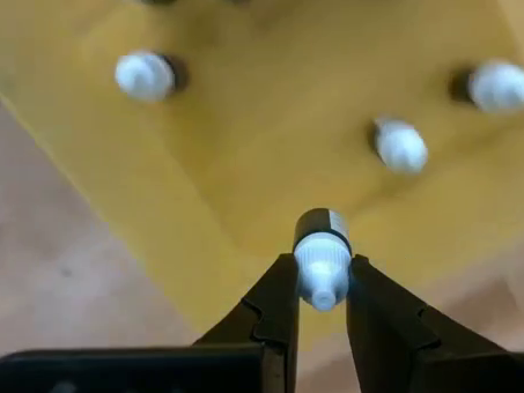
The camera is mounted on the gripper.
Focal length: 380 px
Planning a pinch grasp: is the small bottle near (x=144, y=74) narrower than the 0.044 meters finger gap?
yes
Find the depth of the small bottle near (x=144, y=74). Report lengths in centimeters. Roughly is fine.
roughly 13 centimeters
